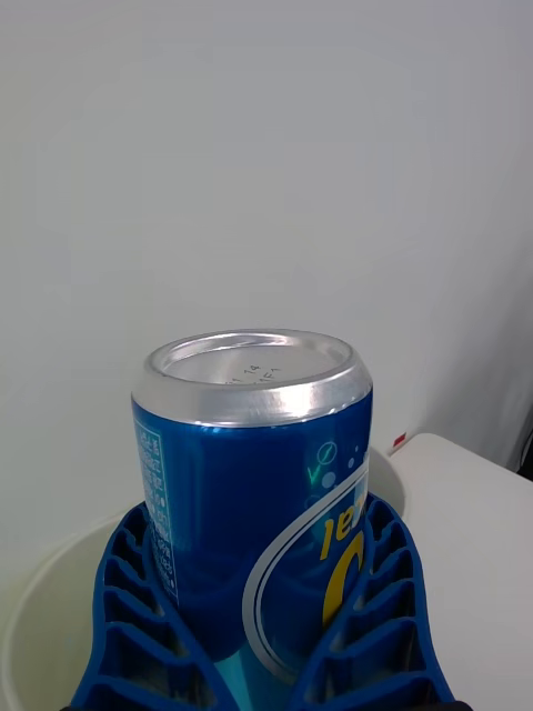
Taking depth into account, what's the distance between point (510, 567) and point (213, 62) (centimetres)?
That's roughly 73.7cm.
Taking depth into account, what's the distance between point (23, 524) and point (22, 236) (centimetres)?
That's roughly 24.2cm.
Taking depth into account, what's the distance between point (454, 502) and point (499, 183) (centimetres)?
That's roughly 55.7cm.
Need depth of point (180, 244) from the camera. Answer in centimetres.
I'd say 38.2cm.
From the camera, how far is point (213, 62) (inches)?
Depth: 13.2in.
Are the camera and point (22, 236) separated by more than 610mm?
Nope
